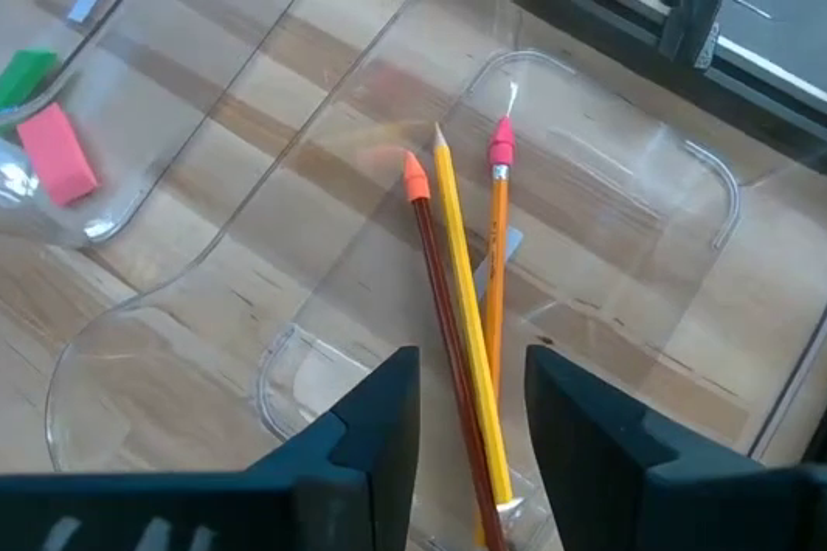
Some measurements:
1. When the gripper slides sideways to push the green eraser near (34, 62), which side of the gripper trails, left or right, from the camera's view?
right
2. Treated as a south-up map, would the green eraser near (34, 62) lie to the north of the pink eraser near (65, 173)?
no
